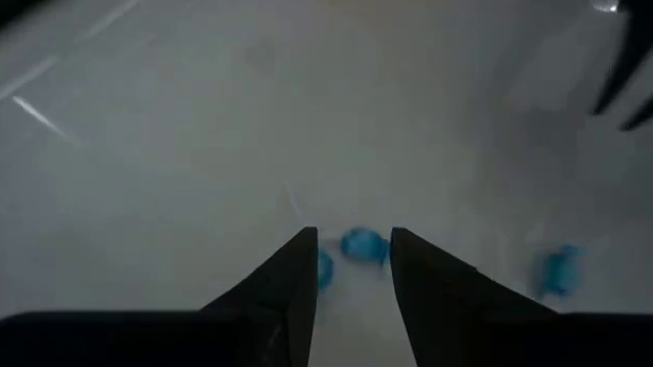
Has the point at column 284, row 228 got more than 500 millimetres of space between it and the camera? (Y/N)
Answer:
N
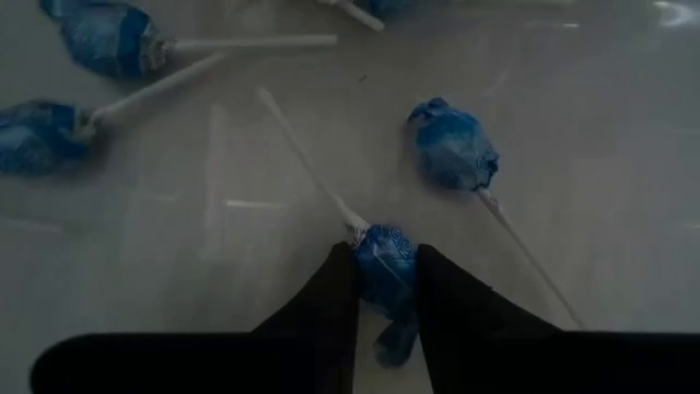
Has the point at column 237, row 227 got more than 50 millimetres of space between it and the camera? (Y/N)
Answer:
Y
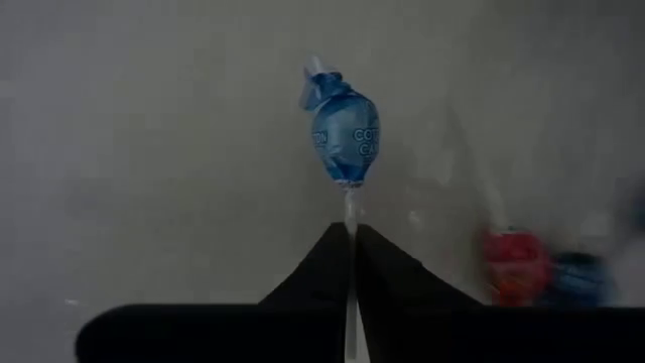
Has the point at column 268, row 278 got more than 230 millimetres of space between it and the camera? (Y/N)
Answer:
N
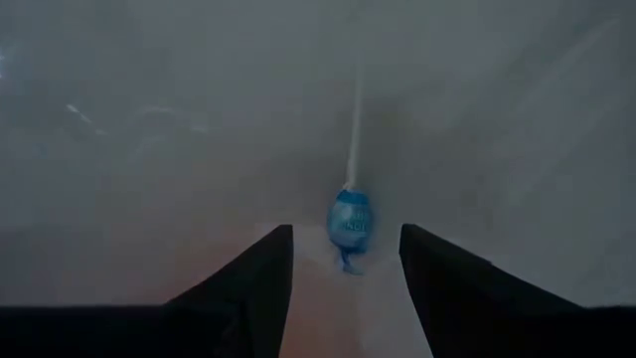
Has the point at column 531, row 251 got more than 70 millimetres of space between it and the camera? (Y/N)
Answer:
Y
